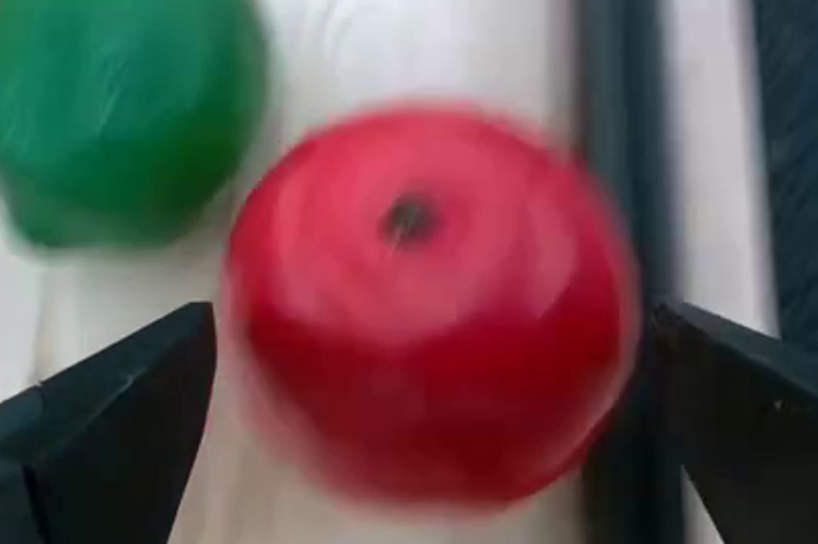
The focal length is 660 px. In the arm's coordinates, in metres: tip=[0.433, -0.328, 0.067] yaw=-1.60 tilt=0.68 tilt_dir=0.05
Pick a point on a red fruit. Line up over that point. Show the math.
Red fruit: at (433, 297)
Where the gripper would land: (430, 328)
Offset right in the image ~ 0.000 m
Offset up in the image ~ 0.003 m
Image right, in the arm's axes = (cos(yaw), sin(yaw)) = (cos(-1.60), sin(-1.60)) = (-0.029, -1.000)
Image up, in the arm's axes = (-sin(yaw), cos(yaw)) = (1.000, -0.029)
Move = offset right * image right + offset up * image up = 0.000 * (-0.029, -1.000) + 0.003 * (1.000, -0.029) = (0.003, 0.000) m
New position = tip + move = (0.433, -0.328) + (0.003, 0.000) = (0.436, -0.328) m
Length of the move = sqrt(0.003**2 + 0.000**2) = 0.003 m
Already lined up (within 0.02 m)? 0.003 < 0.02, so yes
